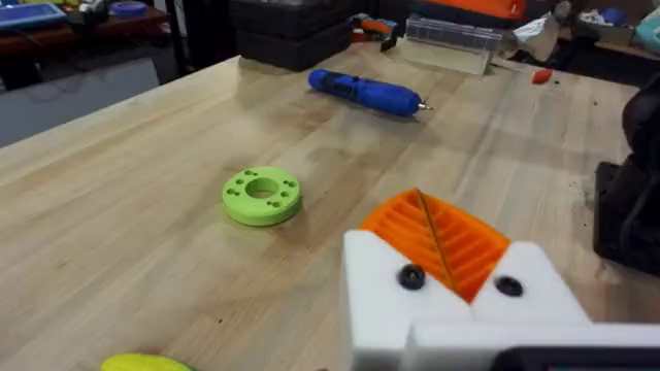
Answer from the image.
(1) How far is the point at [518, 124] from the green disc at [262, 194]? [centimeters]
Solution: 45.2
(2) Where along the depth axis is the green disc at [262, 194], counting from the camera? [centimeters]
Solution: 44.9
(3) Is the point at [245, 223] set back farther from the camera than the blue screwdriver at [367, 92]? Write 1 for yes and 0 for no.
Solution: 0
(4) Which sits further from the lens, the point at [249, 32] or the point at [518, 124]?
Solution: point at [249, 32]
